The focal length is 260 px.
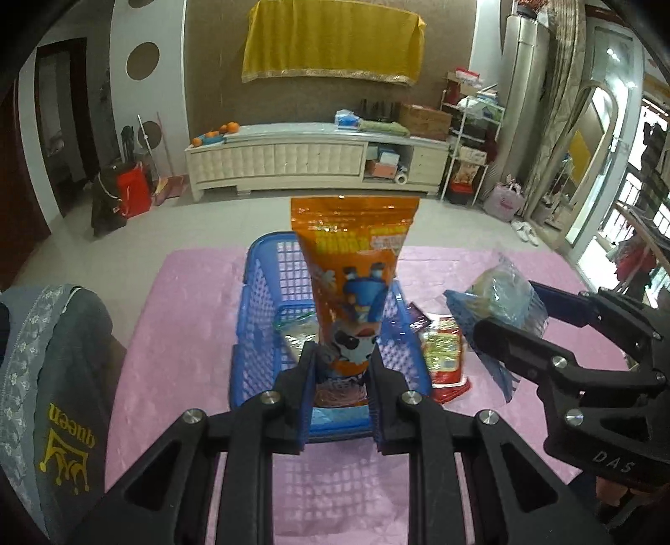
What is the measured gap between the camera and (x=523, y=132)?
122.1 centimetres

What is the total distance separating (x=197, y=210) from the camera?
4.458 ft

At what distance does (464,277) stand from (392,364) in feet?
1.024

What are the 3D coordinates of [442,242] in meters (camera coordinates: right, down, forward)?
(0.568, -0.214, 1.317)

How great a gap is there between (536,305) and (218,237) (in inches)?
51.88

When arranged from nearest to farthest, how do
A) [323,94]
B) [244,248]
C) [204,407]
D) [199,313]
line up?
[204,407]
[199,313]
[244,248]
[323,94]

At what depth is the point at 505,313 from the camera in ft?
0.341

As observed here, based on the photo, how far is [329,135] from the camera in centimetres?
128.4

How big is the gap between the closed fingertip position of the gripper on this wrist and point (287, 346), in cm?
23.1

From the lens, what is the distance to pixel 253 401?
2.93 inches

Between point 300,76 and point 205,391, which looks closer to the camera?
point 205,391

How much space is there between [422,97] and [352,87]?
19.87 inches

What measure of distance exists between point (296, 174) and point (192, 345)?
1.336 meters

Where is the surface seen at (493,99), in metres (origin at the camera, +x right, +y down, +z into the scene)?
(1.006, -1.176, 1.120)

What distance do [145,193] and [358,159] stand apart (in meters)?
1.439

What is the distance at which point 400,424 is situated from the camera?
68 millimetres

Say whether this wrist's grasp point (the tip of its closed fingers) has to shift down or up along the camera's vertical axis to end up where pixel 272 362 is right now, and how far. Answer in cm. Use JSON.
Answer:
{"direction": "down", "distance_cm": 7.5}

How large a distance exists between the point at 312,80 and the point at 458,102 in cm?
96.3

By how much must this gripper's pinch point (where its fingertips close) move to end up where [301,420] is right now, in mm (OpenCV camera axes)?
(-11, 9, -59)

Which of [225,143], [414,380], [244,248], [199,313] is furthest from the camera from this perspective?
[225,143]

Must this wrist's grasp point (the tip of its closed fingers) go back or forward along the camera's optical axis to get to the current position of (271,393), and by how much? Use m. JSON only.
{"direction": "back", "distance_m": 0.052}

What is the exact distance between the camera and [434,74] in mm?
1267

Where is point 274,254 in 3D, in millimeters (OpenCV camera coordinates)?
(-88, -37, 346)

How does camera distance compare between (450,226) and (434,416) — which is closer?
(434,416)

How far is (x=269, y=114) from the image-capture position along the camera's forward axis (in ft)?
4.657

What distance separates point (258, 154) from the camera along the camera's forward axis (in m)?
1.309

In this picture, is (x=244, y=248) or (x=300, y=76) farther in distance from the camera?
(x=300, y=76)
